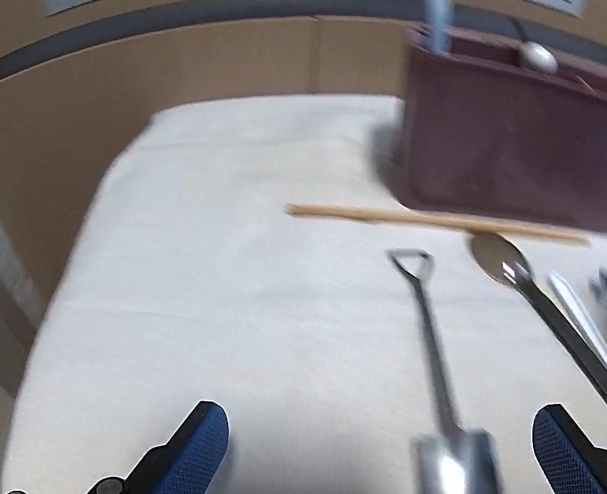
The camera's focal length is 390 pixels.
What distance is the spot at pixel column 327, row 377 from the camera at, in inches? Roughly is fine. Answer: Around 6 inches.
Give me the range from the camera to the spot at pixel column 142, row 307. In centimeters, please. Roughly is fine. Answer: It's 19 centimeters away.
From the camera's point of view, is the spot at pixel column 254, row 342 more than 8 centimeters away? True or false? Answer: True.
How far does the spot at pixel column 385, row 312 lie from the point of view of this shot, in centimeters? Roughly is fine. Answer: Around 18 centimeters.
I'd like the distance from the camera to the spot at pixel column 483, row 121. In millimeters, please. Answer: Approximately 194 millimeters.
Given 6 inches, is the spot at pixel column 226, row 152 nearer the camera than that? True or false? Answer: False.
